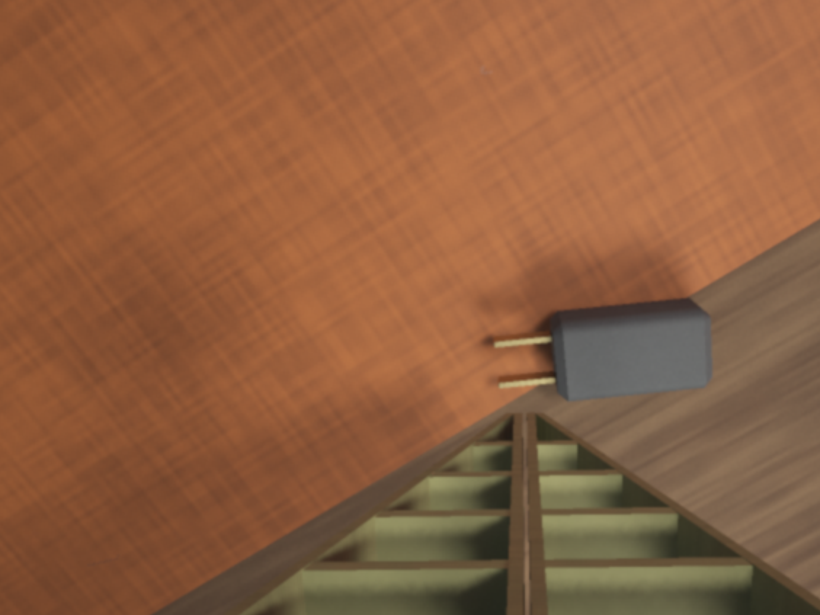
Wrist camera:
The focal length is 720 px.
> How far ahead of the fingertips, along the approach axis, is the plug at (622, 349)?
around 6.2 cm
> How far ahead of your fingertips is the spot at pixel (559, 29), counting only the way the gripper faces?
around 8.0 cm
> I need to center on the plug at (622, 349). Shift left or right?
right
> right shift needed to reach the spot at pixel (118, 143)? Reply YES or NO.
NO
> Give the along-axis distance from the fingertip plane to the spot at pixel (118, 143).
around 7.5 cm
